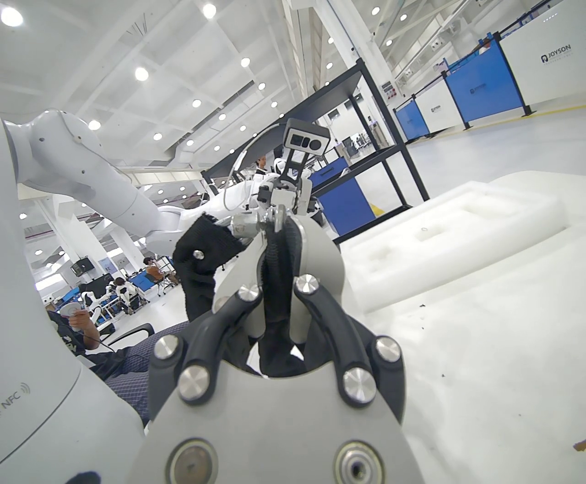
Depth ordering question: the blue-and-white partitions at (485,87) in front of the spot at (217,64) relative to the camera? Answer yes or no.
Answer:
Yes.
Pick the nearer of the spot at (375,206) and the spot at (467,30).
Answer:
spot at (375,206)
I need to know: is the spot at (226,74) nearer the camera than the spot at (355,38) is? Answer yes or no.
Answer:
No.
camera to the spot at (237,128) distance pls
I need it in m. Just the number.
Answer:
6.20
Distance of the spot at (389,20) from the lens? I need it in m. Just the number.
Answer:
4.61
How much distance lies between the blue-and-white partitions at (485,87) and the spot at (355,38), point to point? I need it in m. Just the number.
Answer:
2.00
